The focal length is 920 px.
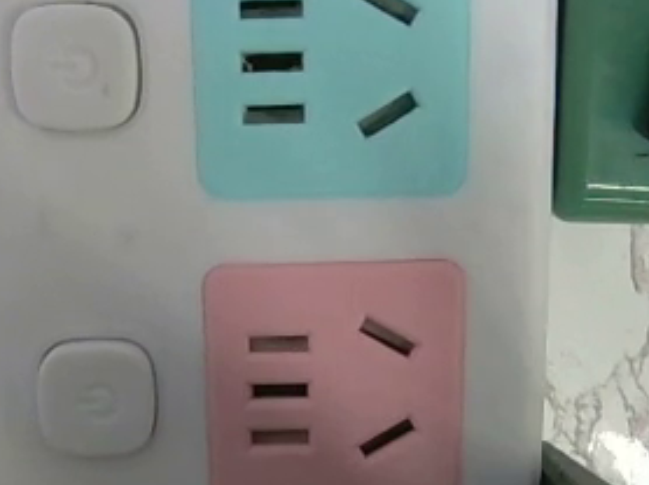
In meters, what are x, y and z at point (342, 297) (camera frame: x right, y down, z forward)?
(0.002, 0.007, 0.118)

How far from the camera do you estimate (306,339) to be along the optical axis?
118 mm

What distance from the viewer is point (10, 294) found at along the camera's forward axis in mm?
116

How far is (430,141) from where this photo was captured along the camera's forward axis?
11.6 centimetres

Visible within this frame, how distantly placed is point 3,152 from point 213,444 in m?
0.05

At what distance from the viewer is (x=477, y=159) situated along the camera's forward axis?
117 mm

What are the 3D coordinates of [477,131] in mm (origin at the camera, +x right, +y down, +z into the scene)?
(19, -13, 116)

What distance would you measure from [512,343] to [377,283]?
0.02 metres

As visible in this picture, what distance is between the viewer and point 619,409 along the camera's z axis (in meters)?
0.22

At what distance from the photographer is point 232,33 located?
0.11m

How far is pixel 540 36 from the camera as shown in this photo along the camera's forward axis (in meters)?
0.12

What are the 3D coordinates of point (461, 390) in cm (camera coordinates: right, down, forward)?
(1.8, 2.0, 12.1)

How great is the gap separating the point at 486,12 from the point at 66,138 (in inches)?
2.11

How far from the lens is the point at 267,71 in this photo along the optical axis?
0.376 feet

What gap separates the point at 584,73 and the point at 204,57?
1.87 inches

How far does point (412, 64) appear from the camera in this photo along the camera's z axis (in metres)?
0.12

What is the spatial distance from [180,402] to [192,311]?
1.2 centimetres

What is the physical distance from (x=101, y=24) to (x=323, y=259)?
3.9cm
